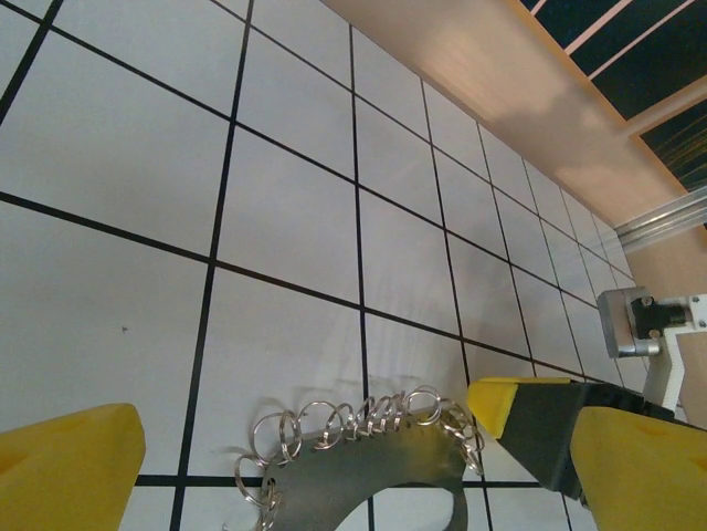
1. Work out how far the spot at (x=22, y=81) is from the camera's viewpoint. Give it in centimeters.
About 19.5 centimeters
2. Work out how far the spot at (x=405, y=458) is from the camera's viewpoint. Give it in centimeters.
About 25.0 centimeters
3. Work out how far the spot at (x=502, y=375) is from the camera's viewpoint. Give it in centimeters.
About 34.8 centimeters
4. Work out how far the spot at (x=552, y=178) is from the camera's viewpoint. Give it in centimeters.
About 65.8 centimeters
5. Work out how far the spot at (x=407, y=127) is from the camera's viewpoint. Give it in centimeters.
About 41.1 centimeters
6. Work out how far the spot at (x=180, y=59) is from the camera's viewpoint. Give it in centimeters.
About 26.2 centimeters
